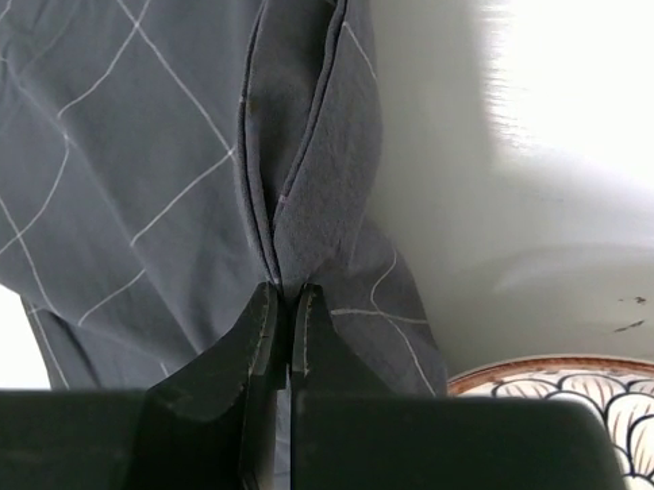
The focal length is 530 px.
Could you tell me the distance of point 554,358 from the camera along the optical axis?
188 mm

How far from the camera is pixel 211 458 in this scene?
48 mm

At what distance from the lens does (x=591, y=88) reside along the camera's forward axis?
0.187 metres

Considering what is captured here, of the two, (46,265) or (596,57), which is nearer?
(596,57)

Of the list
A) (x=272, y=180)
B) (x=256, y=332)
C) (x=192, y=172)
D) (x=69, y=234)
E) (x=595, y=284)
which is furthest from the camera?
(x=69, y=234)

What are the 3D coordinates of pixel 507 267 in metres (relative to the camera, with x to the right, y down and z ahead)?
(0.074, 0.009, 0.221)

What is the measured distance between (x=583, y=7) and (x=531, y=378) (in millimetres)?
136

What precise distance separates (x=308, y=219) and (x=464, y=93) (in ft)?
0.335

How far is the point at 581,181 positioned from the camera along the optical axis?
7.79 inches

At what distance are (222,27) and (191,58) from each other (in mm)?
25

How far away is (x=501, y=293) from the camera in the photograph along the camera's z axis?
226 millimetres

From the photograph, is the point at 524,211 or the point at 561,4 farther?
the point at 524,211

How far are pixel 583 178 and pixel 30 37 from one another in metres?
0.319

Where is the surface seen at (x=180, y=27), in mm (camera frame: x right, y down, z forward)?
(-74, -110, 261)

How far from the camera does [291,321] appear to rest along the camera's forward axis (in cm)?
11.5

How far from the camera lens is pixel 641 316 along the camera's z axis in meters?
0.203

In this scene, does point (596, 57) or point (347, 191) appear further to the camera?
point (596, 57)

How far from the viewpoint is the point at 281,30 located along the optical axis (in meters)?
0.159

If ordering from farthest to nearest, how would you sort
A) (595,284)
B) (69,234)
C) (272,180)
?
(69,234)
(595,284)
(272,180)

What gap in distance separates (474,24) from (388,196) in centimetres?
7.8

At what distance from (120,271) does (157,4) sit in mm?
160

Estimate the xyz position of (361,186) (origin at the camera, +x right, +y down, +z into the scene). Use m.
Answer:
(0.010, -0.018, 0.161)

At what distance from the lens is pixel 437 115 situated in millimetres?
215
